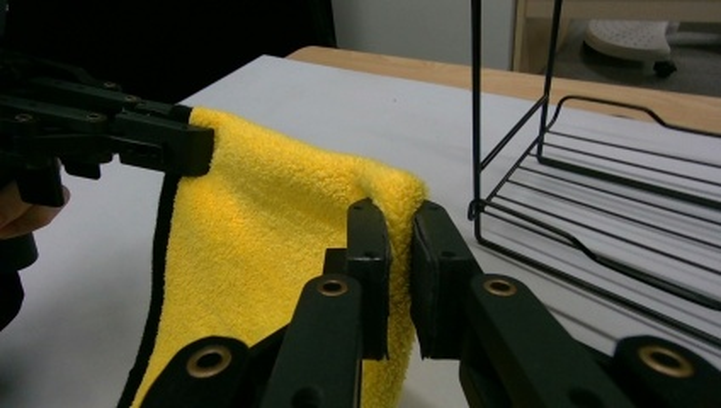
| pixel (631,51) depth estimate | 143.5 cm |
| camera proximity the yellow towel at (272,247) vs pixel (500,101) | the yellow towel at (272,247) |
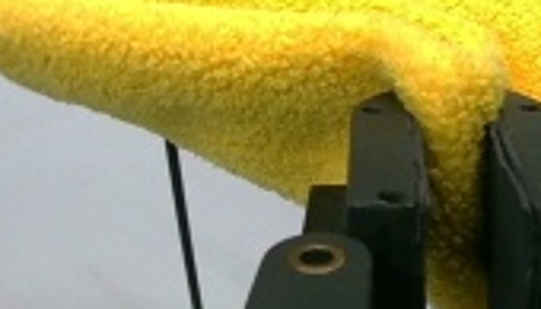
| the towel at (348,55) depth estimate | 10.3 cm |
| camera proximity pixel (74,253) vs pixel (157,100) | pixel (157,100) |
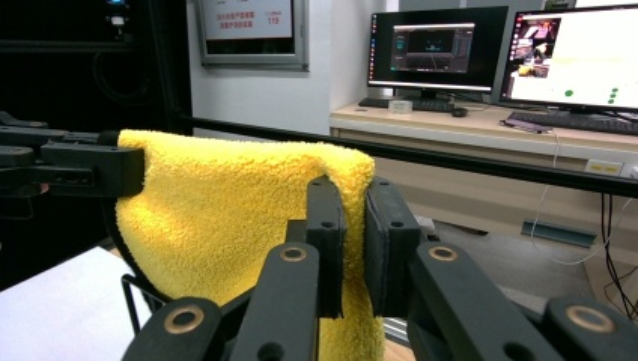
| the yellow cloth at (227,203) depth estimate | 13.3 cm |
| camera proximity pixel (388,233) vs pixel (268,29) | pixel (388,233) |
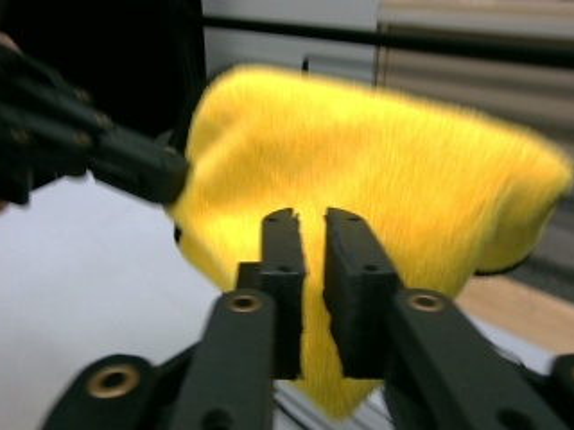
| the cloth at (379,171) depth estimate | 13.9 cm |
| camera proximity pixel (122,312) vs pixel (103,205) | pixel (122,312) |
